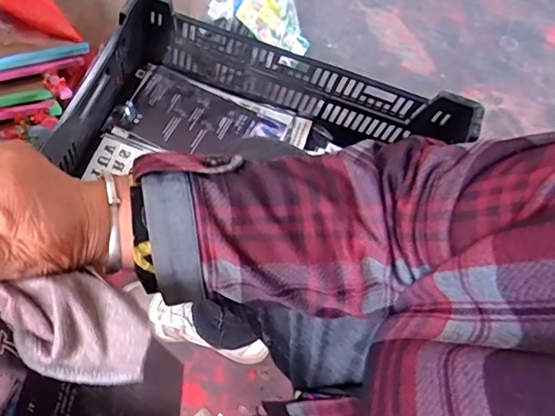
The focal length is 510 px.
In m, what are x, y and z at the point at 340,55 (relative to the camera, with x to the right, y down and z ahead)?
(0.125, -0.326, 1.141)

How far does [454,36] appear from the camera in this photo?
1.232m

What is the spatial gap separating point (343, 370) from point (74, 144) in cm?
58.3

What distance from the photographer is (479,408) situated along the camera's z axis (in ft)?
0.804

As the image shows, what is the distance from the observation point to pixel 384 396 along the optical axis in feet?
0.996

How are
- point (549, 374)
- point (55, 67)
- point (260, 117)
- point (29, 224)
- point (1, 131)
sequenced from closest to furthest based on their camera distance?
1. point (549, 374)
2. point (29, 224)
3. point (1, 131)
4. point (55, 67)
5. point (260, 117)

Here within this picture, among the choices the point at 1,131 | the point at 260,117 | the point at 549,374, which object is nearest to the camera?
the point at 549,374

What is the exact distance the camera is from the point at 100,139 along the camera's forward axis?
0.876m

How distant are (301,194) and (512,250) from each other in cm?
11.9

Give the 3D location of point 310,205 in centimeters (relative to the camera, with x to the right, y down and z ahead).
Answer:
(1.8, -0.2, 32.8)

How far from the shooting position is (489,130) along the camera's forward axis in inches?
44.80

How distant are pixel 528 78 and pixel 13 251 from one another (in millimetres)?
1194

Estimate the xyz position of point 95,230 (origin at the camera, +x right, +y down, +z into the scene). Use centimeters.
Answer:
(-10.6, 1.3, 28.4)

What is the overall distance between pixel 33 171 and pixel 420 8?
116.1 cm

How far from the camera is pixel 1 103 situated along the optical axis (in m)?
0.753

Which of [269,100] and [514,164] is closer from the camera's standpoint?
[514,164]

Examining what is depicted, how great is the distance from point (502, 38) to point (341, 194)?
1059 millimetres

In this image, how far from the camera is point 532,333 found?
0.254 metres

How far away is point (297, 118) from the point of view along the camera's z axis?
0.993 metres

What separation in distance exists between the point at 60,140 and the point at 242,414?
51.0cm

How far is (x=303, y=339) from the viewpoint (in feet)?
1.422

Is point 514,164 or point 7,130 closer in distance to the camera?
point 514,164

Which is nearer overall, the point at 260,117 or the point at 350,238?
the point at 350,238
